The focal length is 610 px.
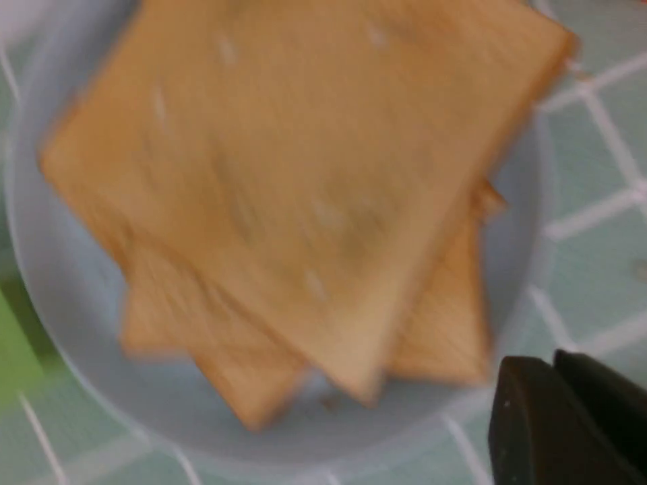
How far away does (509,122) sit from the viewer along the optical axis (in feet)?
0.571

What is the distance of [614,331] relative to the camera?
0.225 meters

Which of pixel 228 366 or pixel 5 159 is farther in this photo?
pixel 5 159

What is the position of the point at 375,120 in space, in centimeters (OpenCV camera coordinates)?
(1.5, -3.5, 17.5)

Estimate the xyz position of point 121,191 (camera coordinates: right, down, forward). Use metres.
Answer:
(-0.062, -0.016, 0.187)

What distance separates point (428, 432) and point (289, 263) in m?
0.087

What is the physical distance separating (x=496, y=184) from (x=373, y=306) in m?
0.090

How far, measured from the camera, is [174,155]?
0.604ft

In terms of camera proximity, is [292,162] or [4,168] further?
[4,168]

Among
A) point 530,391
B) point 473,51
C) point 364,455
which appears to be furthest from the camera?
point 364,455

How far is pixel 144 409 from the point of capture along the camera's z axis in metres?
0.218

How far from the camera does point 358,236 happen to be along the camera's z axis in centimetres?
17.4

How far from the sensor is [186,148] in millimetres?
183

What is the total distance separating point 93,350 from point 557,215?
180 mm

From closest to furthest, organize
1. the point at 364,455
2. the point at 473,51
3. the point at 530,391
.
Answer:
the point at 530,391 → the point at 473,51 → the point at 364,455

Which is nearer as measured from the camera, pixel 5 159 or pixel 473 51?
pixel 473 51

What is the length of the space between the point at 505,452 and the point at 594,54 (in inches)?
7.31

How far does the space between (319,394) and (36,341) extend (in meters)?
0.104

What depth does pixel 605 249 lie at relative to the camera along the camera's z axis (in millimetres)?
229

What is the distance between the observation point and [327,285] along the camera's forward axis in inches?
6.83

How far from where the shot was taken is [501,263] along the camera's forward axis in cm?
22.7

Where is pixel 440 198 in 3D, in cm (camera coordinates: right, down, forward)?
(3.3, -1.2, 17.3)

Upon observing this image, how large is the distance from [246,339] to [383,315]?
44mm
